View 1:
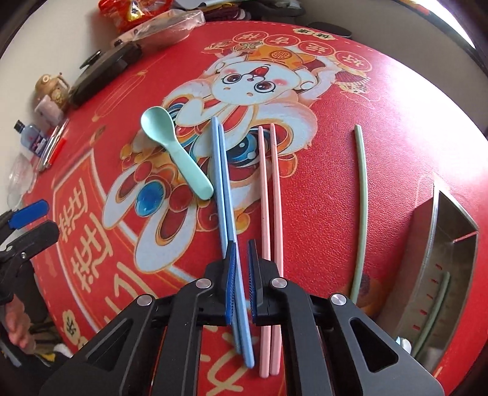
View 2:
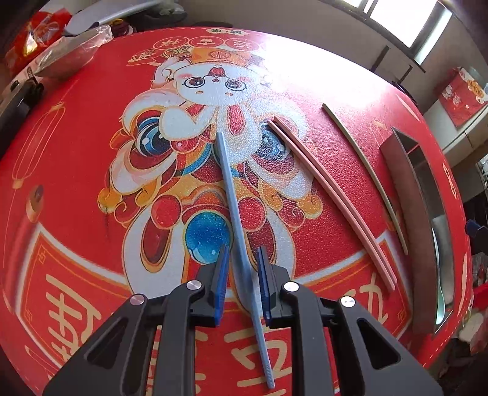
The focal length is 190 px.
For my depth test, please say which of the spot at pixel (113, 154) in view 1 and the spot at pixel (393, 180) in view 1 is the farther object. The spot at pixel (113, 154) in view 1 is farther.
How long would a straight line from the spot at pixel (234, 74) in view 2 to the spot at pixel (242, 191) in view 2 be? That's roughly 18.3 cm.
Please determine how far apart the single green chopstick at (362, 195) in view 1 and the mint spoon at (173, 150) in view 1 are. About 17.3 cm, straight-line.
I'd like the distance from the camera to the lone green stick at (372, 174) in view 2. Maybe 18.2 cm.
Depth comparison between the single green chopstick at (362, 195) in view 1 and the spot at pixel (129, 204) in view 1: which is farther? My answer is the spot at pixel (129, 204) in view 1.
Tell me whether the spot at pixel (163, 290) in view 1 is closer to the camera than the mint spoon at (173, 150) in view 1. yes
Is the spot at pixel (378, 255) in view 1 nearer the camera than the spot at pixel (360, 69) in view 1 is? yes
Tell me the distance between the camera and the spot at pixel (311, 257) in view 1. The depth is 13.1 cm.
